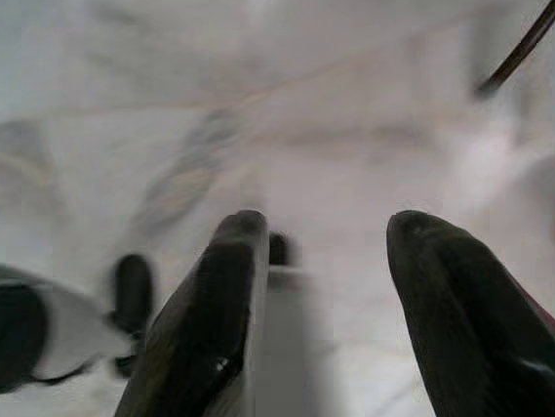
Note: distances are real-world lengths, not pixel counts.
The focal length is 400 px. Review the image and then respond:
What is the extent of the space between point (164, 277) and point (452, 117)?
22.74 inches

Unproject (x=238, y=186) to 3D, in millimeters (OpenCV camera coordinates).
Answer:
(-68, -40, 674)

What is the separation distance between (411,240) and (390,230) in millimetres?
17

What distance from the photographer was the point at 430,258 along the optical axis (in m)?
0.075

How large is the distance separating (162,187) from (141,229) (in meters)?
0.082

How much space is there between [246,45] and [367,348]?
0.555 meters

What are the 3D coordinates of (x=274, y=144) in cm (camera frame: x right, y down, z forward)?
(-0.6, -11.2, 67.4)

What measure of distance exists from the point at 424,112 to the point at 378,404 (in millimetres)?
509

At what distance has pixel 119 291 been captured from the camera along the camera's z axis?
65.9 cm

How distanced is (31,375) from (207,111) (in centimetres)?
46.2

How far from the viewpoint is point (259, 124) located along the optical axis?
26.45 inches

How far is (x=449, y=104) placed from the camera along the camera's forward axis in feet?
2.285

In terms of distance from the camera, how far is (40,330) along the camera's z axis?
338 millimetres

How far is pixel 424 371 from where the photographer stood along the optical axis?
8.0 centimetres

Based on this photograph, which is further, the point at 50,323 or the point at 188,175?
the point at 188,175

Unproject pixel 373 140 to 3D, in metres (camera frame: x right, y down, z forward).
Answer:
(0.165, -0.120, 0.684)

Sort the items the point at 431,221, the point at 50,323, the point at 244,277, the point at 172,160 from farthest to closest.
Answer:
the point at 172,160 → the point at 50,323 → the point at 431,221 → the point at 244,277

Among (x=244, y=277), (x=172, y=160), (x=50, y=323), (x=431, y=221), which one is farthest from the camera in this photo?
(x=172, y=160)

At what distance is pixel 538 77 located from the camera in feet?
2.288

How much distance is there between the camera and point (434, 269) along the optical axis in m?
0.073

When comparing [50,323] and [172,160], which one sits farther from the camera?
[172,160]

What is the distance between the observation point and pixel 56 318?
36.3 cm

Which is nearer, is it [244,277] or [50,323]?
[244,277]
